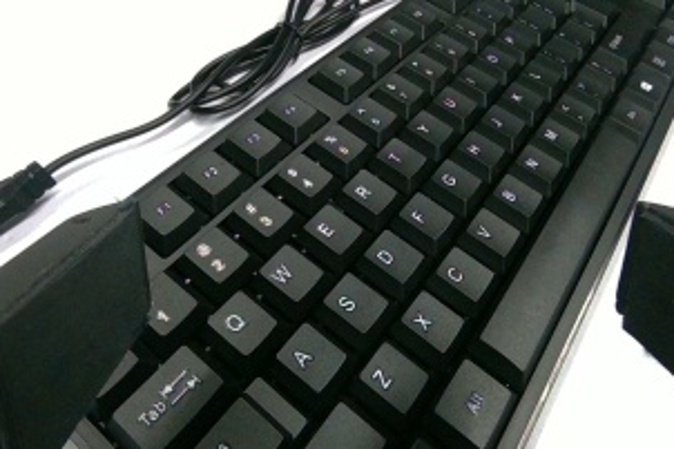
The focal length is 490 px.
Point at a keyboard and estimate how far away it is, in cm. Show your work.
Pixel: (382, 226)
Opposite edges: (233, 122), (594, 284)
Span in the image = √((594 − 233)² + (284 − 122)²) = 396 px
Actual span ≈ 12.9 cm
Distance from the camera = focal length × actual span ÷ span in the image = 490 × 12.9 ÷ 396 = 16.0 cm
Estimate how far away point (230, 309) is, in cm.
12.7
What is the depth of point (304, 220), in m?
0.150
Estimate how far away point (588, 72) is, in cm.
21.0
